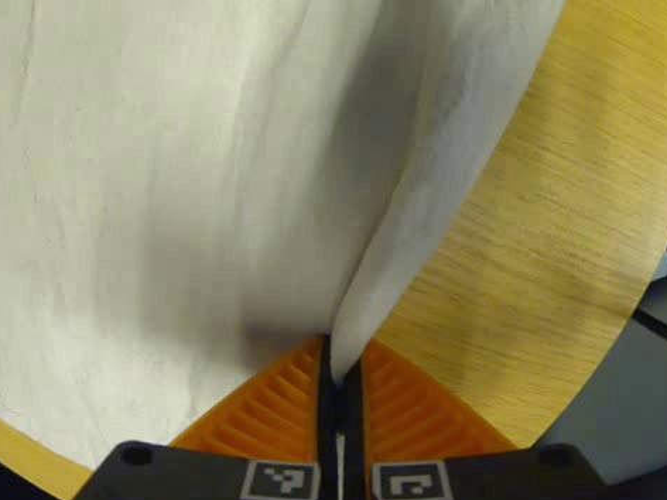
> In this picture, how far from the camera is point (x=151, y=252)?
around 179 millimeters
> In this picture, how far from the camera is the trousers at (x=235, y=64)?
around 149 millimeters
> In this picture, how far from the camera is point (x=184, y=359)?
around 195 millimeters
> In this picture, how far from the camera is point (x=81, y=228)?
around 182 millimeters
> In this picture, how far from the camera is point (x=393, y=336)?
around 182 millimeters
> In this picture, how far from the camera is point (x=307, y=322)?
around 178 millimeters
